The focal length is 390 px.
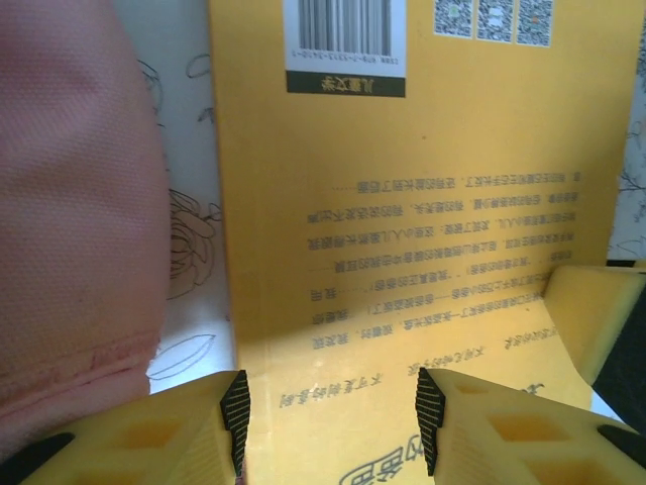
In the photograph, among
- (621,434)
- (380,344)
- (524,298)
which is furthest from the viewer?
(524,298)

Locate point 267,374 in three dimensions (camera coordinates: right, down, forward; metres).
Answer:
(-0.016, 0.036, 0.108)

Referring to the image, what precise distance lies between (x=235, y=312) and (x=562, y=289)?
109mm

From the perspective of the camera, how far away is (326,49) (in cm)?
9.8

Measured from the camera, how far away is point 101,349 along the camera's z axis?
77mm

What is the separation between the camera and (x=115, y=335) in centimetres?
8.0

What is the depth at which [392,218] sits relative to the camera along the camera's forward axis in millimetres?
113

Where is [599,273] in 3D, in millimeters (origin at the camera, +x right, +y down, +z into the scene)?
(82, 9, 117)

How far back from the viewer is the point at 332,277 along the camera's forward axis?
11.0 centimetres

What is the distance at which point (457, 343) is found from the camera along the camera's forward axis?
0.13 metres

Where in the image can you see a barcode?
(345,41)

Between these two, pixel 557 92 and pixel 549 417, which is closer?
pixel 549 417

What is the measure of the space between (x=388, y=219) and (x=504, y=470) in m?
0.07

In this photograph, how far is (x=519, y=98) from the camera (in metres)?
0.12

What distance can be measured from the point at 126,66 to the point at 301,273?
0.06m

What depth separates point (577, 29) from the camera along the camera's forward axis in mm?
129

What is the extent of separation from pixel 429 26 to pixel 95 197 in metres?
0.09

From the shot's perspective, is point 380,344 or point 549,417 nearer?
point 549,417
